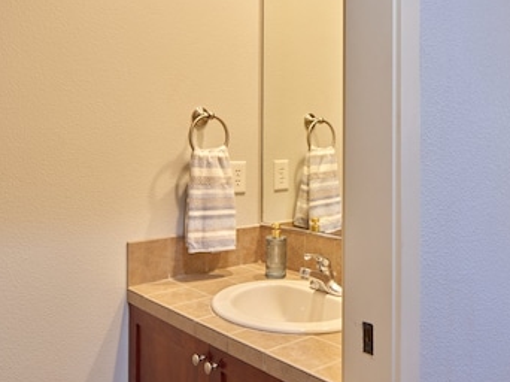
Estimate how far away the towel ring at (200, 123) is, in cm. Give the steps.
Opposite edges: (194, 109), (194, 150)
Actual size ≈ 15.1 cm
Size in pixels = 150 - 109 = 41 px
Focal length ≈ 530 px
Distance = focal length * actual size / size in pixels = 530 * 15.1 / 41 = 195.2 cm
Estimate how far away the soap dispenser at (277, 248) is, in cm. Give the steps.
Opposite edges: (276, 223), (275, 279)
Actual size ≈ 20.2 cm
Size in pixels = sqrt((276 - 275)^2 + (279 - 223)^2) = 56 px
Distance = focal length * actual size / size in pixels = 530 * 20.2 / 56 = 191.2 cm
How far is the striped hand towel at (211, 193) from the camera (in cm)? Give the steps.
Opposite edges: (211, 148), (211, 252)
Actual size ≈ 36.5 cm
Size in pixels = 252 - 148 = 104 px
Distance = focal length * actual size / size in pixels = 530 * 36.5 / 104 = 186.0 cm
